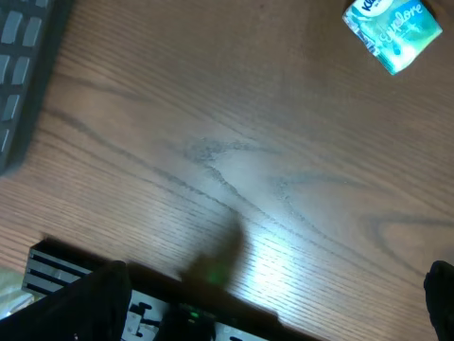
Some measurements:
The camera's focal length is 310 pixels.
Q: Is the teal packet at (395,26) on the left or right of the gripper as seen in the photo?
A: Right
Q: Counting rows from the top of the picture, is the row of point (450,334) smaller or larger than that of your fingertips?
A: Larger
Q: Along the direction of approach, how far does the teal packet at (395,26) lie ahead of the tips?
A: ~22.6 cm
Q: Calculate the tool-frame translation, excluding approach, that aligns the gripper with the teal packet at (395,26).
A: Right by 10.8 cm, up by 6.8 cm
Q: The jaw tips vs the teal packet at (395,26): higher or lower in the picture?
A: Lower
